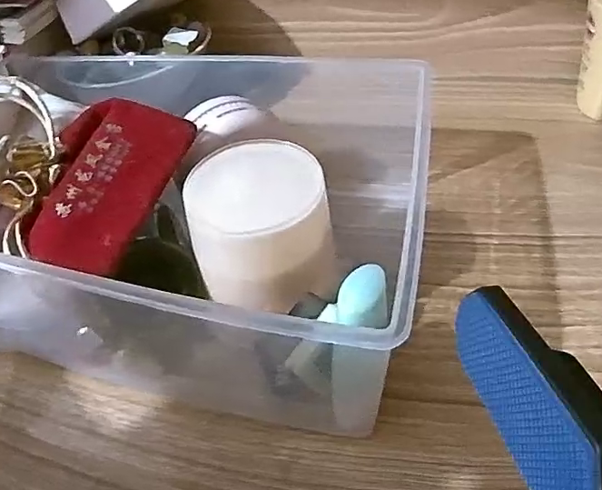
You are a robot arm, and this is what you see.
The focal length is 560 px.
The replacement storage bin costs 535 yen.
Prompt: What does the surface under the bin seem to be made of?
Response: It seems to be made of wood or a wood-grain laminate.

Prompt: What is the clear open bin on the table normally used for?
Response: It is normally used for storing and organizing small items.

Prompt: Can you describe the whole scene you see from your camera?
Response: A clear plastic bin sits on a brown wood-grain surface, holding a red case with pale lettering, a pale cylindrical item, a light teal object and other odds and ends. A blue and black gripper finger reaches in from the lower right. More clutter is visible behind the bin at the upper left, and part of a cream-colored item shows at the upper right.

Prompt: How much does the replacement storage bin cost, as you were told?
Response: 535 yen

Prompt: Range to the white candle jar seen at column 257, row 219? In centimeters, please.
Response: Somewhere near 19.5 centimetres.

